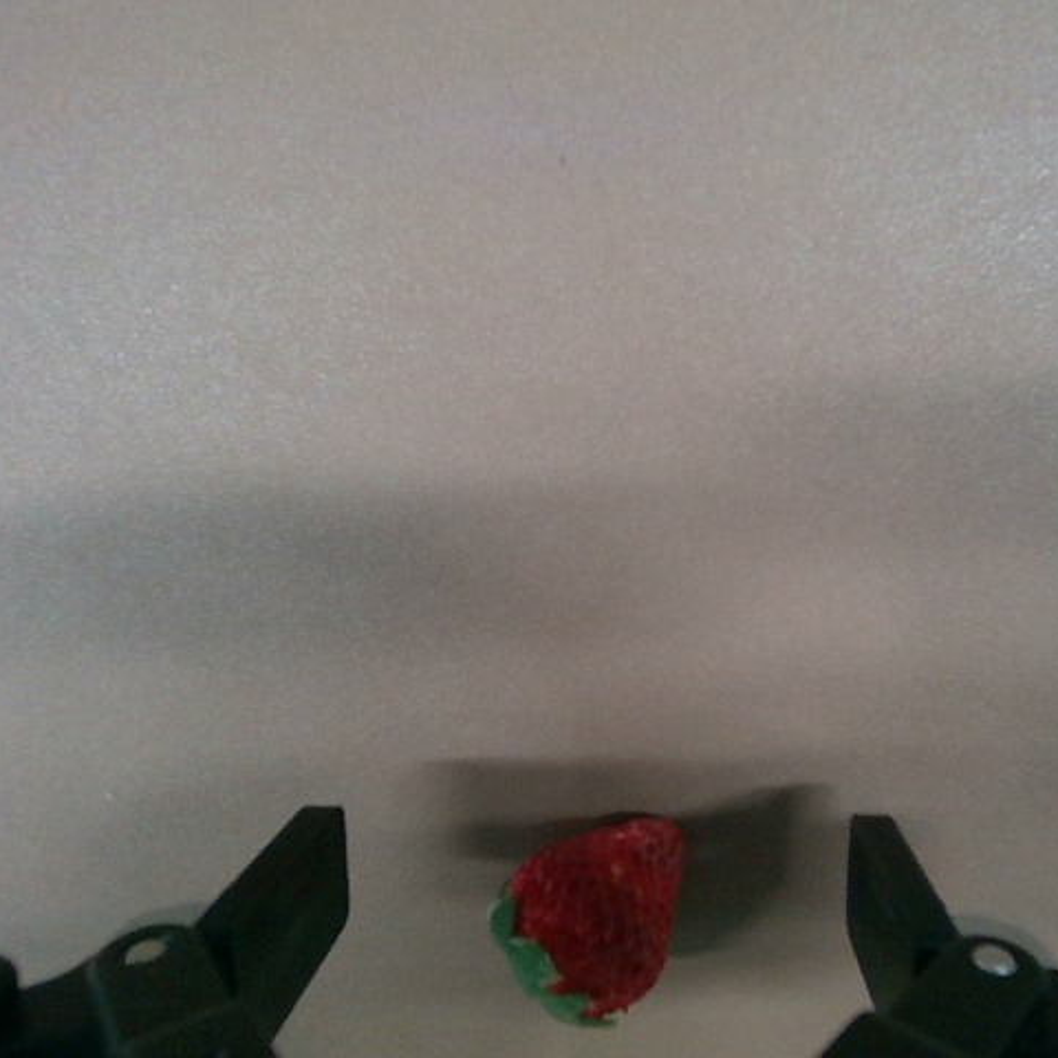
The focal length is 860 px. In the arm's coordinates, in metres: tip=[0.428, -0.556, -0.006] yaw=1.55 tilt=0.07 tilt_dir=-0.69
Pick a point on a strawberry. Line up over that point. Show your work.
Strawberry: at (585, 915)
Spot straight below the gripper: (599, 861)
Gap right in the image: about 0.000 m
Gap up in the image: about 0.004 m
Image right, in the arm's axes = (cos(yaw), sin(yaw)) = (cos(1.55), sin(1.55)) = (0.021, 1.000)
Image up, in the arm's axes = (-sin(yaw), cos(yaw)) = (-1.000, 0.021)
Move = gap right * image right + gap up * image up = 0.000 * (0.021, 1.000) + 0.004 * (-1.000, 0.021) = (-0.004, 0.000) m
New position = tip + move = (0.428, -0.556) + (-0.004, 0.000) = (0.424, -0.556) m
Distance to move = sqrt((-0.004)^2 + 0.000^2) = 0.004 m
Lined up to begin with (within 0.02 m)? 0.004 < 0.02, so yes
